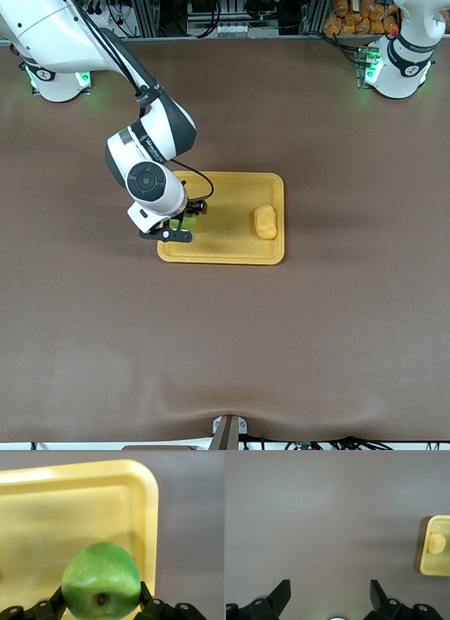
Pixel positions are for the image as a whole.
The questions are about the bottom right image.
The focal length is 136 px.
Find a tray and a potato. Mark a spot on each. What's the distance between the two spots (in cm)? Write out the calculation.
Tray: pixel (423, 557), depth ≈ 58.6 cm
Potato: pixel (436, 543), depth ≈ 54.4 cm
Difference in the image plane ≈ 6.9 cm
Depth difference = 58.6 − 54.4 = 4.2 cm
Total distance = √(difference in the image plane² + depth difference²) = √(6.9² + 4.2²) = 8.1 cm
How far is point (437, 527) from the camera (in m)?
0.572
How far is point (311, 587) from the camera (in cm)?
68.0
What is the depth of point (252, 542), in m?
0.650
